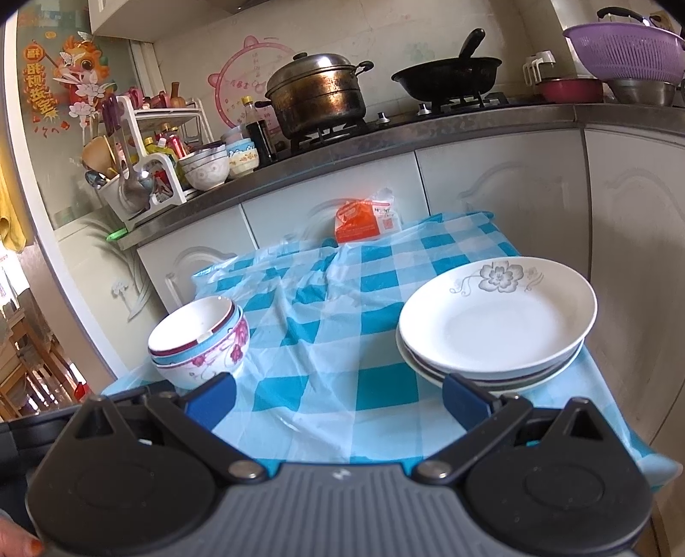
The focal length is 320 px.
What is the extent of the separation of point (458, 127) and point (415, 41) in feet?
2.020

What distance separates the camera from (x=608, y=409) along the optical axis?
6.44 inches

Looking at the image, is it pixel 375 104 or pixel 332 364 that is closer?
pixel 332 364

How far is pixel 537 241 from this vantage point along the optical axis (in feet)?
1.971

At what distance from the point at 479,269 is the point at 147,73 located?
135.7 cm

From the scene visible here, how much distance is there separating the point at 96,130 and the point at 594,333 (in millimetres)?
1367

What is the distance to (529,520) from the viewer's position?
0.037 meters

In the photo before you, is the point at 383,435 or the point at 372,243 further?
the point at 372,243

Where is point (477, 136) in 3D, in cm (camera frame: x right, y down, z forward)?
(25.8, -31.2, 51.5)

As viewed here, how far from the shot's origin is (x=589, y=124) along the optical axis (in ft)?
1.375

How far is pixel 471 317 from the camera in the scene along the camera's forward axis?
28.6 cm

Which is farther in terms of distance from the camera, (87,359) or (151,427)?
(87,359)

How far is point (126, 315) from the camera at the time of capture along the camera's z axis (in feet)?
2.583

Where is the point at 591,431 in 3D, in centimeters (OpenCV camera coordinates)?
(6.6, 3.5, 6.1)

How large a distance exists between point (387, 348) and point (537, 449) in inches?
9.97

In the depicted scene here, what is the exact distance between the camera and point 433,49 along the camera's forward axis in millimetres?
790

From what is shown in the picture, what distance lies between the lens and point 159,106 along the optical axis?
71.1 cm

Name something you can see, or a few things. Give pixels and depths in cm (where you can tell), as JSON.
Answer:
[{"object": "purple colander", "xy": [624, 51]}, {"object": "grey flower", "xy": [501, 277], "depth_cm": 30.0}]
